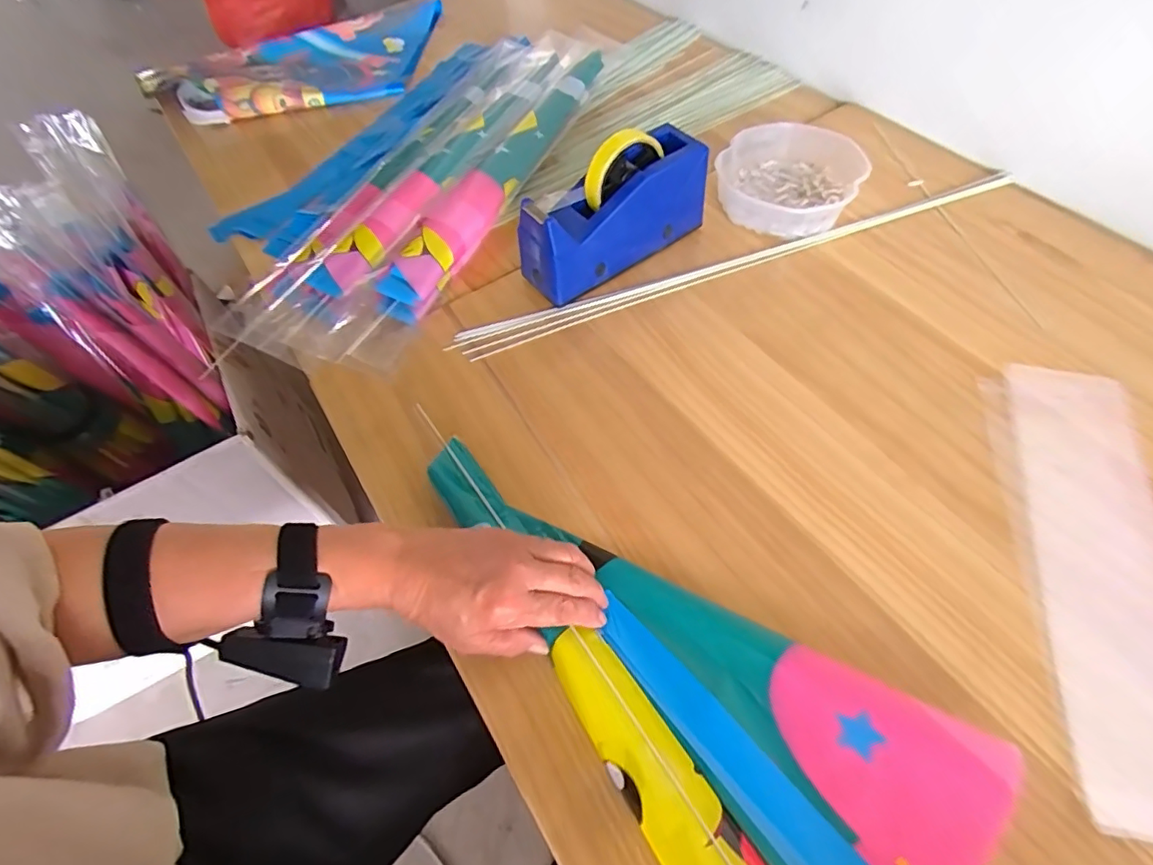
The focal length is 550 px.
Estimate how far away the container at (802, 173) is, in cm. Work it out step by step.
Edges: (715, 170), (871, 170)
Actual size ≈ 17.4 cm
Apparent size = 871 - 715 = 156 px
Distance = focal length × actual size / apparent size = 550 × 17.4 / 156 = 61.3 cm
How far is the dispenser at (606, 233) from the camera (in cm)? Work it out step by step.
Edges: (520, 265), (707, 164)
Actual size ≈ 21.7 cm
Apparent size = √((707 - 520)² + (265 - 164)²) = 213 px
Distance = focal length × actual size / apparent size = 550 × 21.7 / 213 = 56.0 cm
